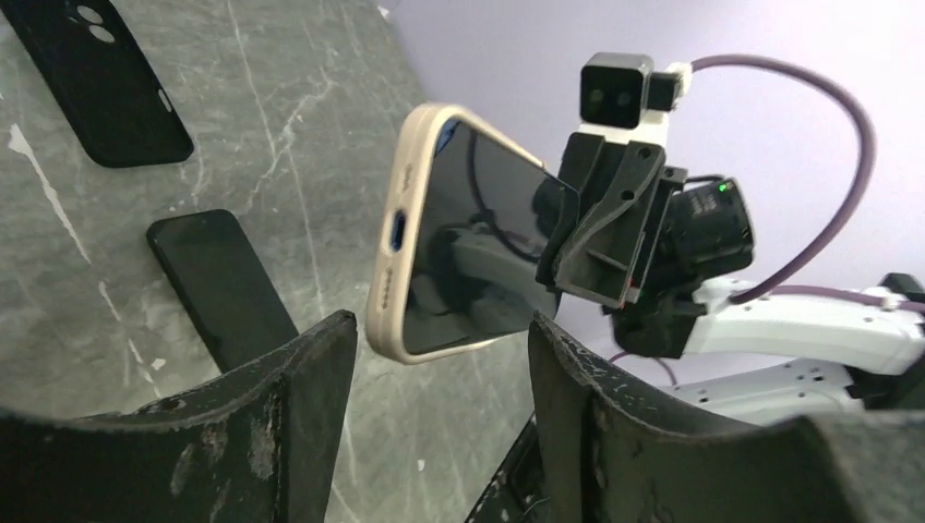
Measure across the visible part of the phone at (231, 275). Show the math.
True span ≈ 6.9 cm
Endpoints: (182, 303), (259, 261)
Span in the image = √((259 − 182)² + (303 − 261)²) = 88 px
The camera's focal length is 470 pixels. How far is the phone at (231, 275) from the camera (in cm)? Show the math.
Distance = focal length × true span / span in the image = 470 × 6.9 / 88 = 36.9 cm
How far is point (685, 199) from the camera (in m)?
0.34
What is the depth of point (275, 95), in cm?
50.5
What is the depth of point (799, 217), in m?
0.67
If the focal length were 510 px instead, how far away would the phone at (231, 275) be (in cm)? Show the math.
Distance = focal length × true span / span in the image = 510 × 6.9 / 88 = 40.0 cm
